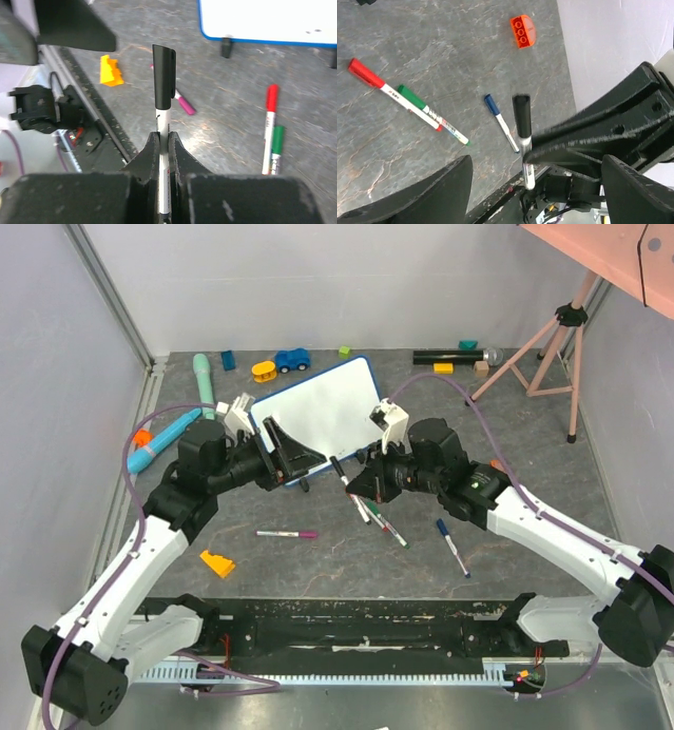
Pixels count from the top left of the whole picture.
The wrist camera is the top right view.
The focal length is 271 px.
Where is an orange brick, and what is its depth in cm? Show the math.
Position in the image: (523, 31)
Edges: (519, 16), (529, 46)
Size in the image = sqrt((529 - 519)**2 + (46 - 16)**2) = 32 px
True size ~ 6.4 cm
Depth = focal length * true size / size in the image = 271 * 6.4 / 32 = 54.2 cm
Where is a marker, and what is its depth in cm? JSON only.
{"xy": [523, 121], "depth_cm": 18.8}
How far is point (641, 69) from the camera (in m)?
0.217
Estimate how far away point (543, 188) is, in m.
0.610
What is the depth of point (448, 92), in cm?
42.1
